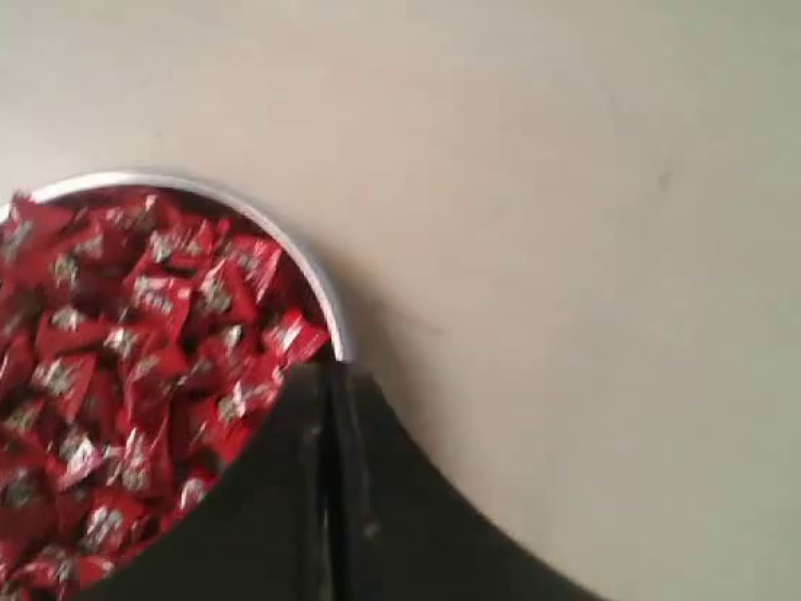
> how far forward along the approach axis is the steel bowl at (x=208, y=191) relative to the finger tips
23.4 centimeters ahead.
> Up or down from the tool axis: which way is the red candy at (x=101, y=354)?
In the gripper frame, pointing straight at the red candy at (x=101, y=354) requires the gripper to move down.
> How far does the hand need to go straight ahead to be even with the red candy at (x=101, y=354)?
I'd say 19.0 centimeters.
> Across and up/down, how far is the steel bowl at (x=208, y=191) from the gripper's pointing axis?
It's 5.8 centimeters to the left and 3.6 centimeters down in the gripper's frame.
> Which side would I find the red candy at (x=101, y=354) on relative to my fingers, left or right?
Left.
